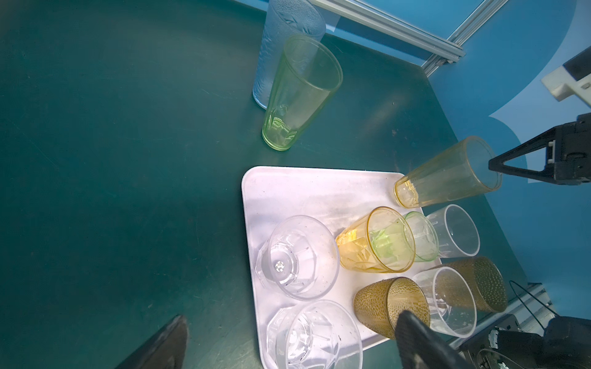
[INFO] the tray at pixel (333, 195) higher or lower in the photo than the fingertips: higher
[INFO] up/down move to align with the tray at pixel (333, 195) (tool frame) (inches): 2.7 down
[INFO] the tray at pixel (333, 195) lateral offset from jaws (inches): 3.1 right
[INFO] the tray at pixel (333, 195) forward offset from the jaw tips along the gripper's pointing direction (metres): 0.274
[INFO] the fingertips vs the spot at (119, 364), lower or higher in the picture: higher
